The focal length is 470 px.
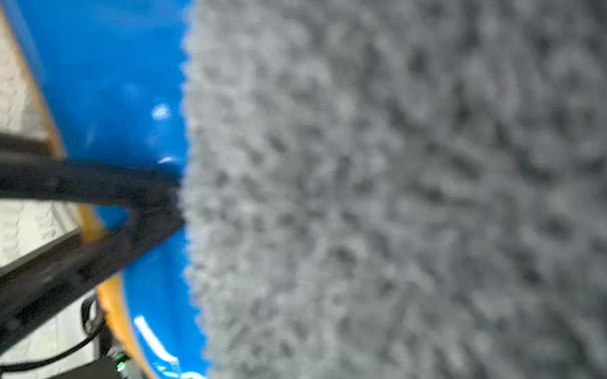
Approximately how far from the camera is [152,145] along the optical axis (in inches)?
5.90

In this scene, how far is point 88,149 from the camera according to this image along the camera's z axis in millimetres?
152

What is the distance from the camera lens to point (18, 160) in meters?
0.138

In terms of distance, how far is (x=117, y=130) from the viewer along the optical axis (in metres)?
0.150

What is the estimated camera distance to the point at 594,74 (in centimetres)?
5.0

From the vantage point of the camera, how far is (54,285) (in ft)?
0.480

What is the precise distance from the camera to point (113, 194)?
145 mm

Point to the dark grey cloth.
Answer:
(530, 165)

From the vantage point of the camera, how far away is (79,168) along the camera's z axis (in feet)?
0.464
